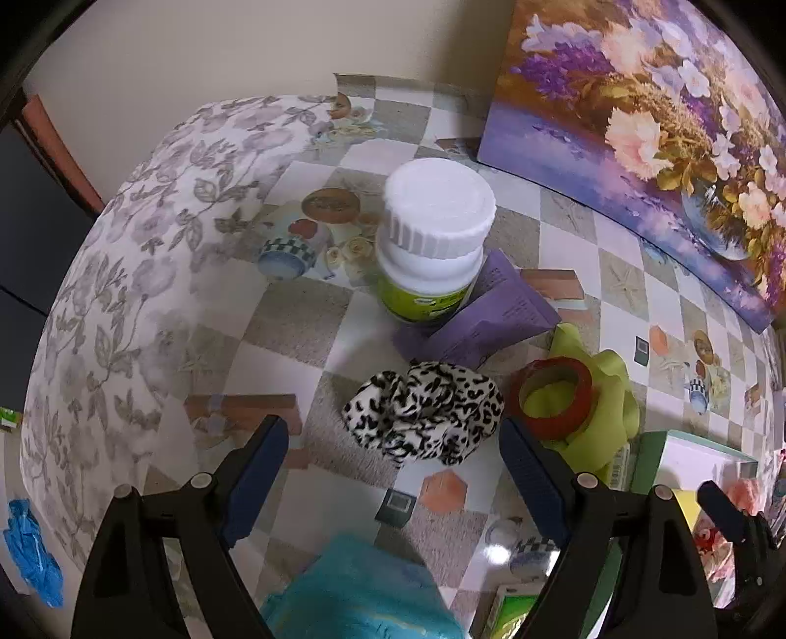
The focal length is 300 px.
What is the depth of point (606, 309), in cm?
21.4
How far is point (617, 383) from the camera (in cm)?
14.6
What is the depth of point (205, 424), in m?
0.181
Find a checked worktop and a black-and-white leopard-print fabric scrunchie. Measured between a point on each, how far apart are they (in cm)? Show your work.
Checked worktop: pixel (315, 315), depth ≈ 20.9 cm
Black-and-white leopard-print fabric scrunchie: pixel (425, 412), depth ≈ 15.0 cm
Gap in the image plane ≈ 8.9 cm
Depth gap = 20.9 - 15.0 = 5.9 cm
Distance = sqrt(gap in the image plane^2 + depth gap^2) = sqrt(8.9^2 + 5.9^2) = 10.7 cm
